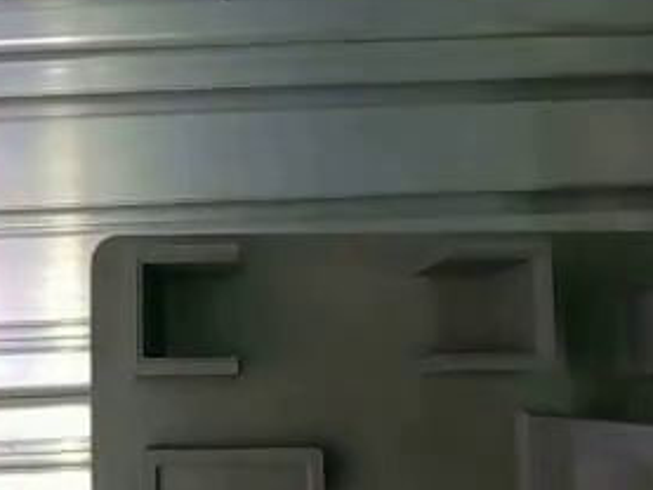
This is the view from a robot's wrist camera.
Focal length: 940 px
depth at the grey fixture tray at [401, 422]: 312 millimeters.
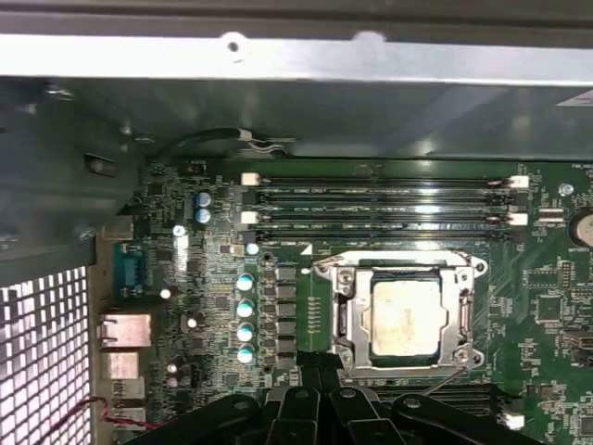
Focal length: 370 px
depth at the cpu at [405, 317]: 211 millimeters.
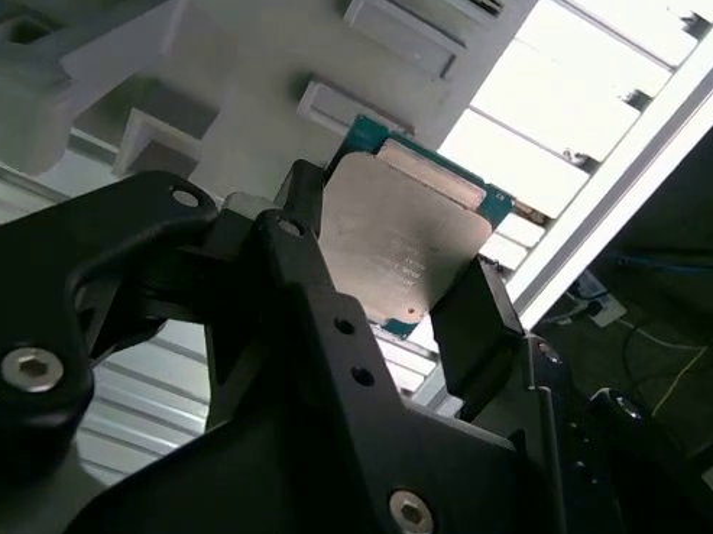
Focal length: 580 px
depth at the spot at pixel [258, 41]: 272 millimeters.
